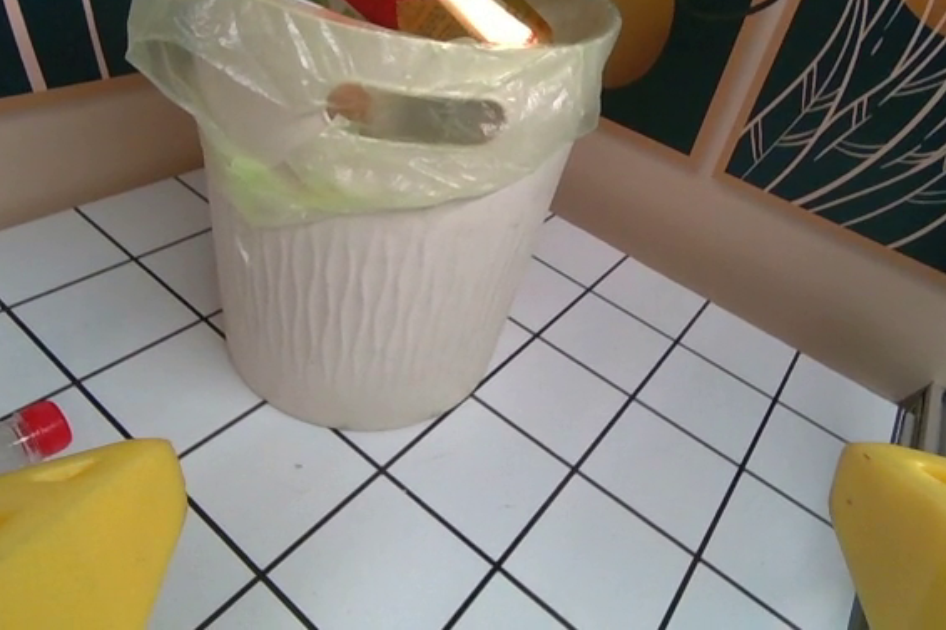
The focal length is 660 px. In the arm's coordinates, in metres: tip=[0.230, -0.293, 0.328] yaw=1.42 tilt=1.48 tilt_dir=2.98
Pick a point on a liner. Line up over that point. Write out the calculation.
Liner: at (218, 79)
Spot straight below the gripper: below the image
Gap right in the image ≈ -0.125 m
Gap up in the image ≈ 0.232 m
Image right, in the arm's axes = (cos(yaw), sin(yaw)) = (cos(1.42), sin(1.42)) = (0.150, 0.989)
Image up, in the arm's axes = (-sin(yaw), cos(yaw)) = (-0.989, 0.150)
Move = gap right × image right + gap up × image up = -0.125 × (0.150, 0.989) + 0.232 × (-0.989, 0.150) = (-0.248, -0.089) m
Goal = tip + move = (0.230, -0.293) + (-0.248, -0.089) = (-0.018, -0.382) m
Length of the move = √((-0.248)² + (-0.089)²) = 0.263 m
Lined up before the move (within 0.02 m)? 0.263 ≥ 0.02, so no
